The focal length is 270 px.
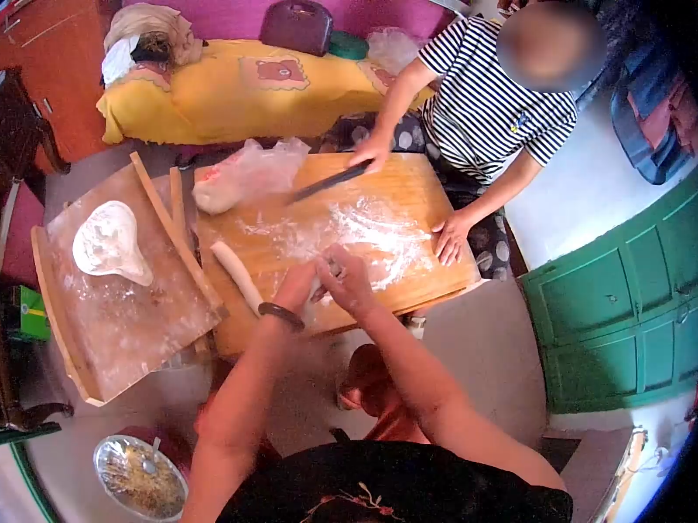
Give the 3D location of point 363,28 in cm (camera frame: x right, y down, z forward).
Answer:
(12.0, -112.2, 94.5)

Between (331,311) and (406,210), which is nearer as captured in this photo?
(331,311)

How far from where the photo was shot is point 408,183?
736 mm

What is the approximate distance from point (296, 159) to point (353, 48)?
89.5cm

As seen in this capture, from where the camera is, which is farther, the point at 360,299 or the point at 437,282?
the point at 437,282

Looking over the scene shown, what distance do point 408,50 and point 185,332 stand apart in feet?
4.835

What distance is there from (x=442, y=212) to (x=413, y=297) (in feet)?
0.929

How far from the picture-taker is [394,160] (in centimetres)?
73.6

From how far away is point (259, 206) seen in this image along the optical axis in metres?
0.554

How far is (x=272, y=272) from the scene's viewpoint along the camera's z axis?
1.739ft

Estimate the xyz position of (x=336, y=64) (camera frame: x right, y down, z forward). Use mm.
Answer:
(-23, -843, 934)

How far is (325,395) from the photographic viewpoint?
0.887 m

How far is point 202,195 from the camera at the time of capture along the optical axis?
0.498 meters

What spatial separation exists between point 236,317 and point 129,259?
0.737 ft

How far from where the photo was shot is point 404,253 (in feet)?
2.118

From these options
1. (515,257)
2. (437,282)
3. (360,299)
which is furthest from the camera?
(515,257)

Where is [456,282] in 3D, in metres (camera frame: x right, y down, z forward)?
(0.291, 0.057, 0.687)

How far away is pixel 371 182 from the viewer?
0.682 m

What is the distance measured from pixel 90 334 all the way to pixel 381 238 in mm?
639

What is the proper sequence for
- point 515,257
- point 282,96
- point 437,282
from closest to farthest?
1. point 437,282
2. point 282,96
3. point 515,257

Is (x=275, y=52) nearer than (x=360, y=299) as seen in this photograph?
No

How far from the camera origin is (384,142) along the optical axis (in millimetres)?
601

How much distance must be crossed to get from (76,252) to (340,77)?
1.046 metres
